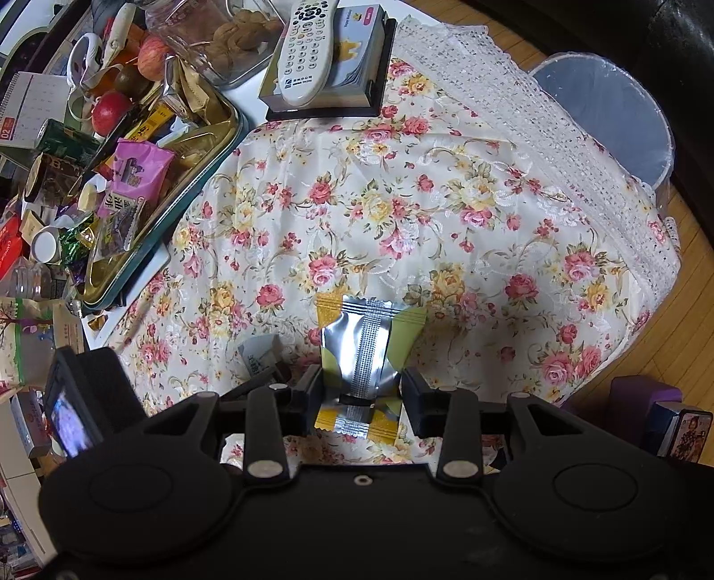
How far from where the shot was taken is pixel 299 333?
11.44 inches

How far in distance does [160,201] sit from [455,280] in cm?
31.3

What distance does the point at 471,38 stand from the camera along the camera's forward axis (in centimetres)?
26.2

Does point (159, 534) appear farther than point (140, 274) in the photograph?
No

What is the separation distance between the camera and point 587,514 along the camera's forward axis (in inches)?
1.46

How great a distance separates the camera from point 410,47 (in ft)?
0.908

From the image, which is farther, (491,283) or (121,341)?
(121,341)

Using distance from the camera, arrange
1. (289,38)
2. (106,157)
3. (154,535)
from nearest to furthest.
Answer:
(154,535) → (289,38) → (106,157)

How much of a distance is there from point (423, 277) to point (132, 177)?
1.040ft

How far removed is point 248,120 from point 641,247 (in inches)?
16.47

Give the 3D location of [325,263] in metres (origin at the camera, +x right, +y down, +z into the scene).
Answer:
(-0.035, -0.026, 0.290)

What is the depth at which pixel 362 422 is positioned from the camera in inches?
5.50

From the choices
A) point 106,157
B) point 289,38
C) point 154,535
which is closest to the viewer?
point 154,535

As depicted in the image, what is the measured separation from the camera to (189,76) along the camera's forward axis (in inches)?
11.02

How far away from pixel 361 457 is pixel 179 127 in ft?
1.321

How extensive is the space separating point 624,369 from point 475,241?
46.2cm

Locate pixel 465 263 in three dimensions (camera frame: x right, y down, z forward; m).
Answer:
(0.080, -0.024, 0.259)

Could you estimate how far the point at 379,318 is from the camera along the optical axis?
0.449 feet

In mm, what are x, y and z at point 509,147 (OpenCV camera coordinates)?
(124, -126, 248)

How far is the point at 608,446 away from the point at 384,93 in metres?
0.331

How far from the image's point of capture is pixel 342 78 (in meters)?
0.251

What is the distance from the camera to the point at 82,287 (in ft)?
0.978

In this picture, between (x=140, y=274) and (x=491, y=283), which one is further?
(x=140, y=274)
